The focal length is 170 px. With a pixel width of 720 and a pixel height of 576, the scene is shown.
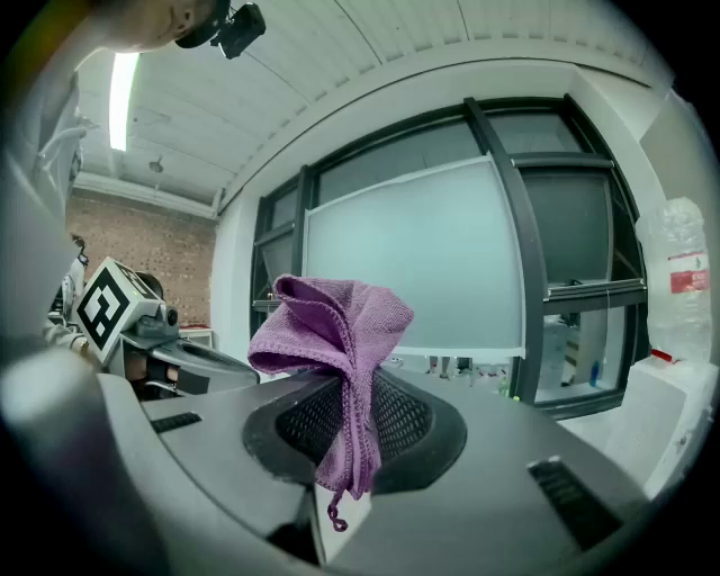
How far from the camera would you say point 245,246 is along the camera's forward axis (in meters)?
1.878

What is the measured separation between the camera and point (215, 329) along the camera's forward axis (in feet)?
6.479

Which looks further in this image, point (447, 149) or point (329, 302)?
point (447, 149)

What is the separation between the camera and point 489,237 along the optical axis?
81.8 cm

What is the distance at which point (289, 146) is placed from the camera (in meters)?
1.365

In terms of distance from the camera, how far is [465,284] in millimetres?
879

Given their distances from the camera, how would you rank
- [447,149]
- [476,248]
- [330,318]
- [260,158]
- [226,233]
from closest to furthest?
[330,318]
[476,248]
[447,149]
[260,158]
[226,233]

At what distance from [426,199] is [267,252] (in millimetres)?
1782

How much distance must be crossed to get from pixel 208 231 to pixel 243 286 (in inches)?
56.86

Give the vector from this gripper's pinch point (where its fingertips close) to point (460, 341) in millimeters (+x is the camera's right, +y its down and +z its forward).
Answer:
(582, 269, 756)

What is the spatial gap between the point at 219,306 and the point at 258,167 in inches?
72.31

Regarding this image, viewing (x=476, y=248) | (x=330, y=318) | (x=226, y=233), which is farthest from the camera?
(x=226, y=233)

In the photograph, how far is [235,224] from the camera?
5.981 ft

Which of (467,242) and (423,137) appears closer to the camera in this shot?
(467,242)

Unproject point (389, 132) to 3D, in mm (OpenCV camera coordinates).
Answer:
(261, -1334, 1175)

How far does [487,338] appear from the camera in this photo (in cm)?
78.9

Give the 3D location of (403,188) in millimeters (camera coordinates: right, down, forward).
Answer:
(313, -698, 1110)

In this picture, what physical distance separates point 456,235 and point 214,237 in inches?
131.15

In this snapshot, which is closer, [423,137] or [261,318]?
[423,137]

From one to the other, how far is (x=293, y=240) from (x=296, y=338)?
158.8 centimetres

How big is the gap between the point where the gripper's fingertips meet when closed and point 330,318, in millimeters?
37

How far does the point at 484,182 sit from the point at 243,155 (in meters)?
2.530

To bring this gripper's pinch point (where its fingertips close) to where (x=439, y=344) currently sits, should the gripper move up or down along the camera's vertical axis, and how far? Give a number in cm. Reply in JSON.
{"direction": "down", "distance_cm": 30.0}

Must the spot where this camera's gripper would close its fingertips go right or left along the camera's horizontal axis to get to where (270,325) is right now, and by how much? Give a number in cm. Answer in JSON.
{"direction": "left", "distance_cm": 4.8}

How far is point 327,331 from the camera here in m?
0.095

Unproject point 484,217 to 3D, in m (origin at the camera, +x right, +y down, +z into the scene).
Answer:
(0.737, -0.400, 0.837)

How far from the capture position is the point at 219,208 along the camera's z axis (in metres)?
2.120
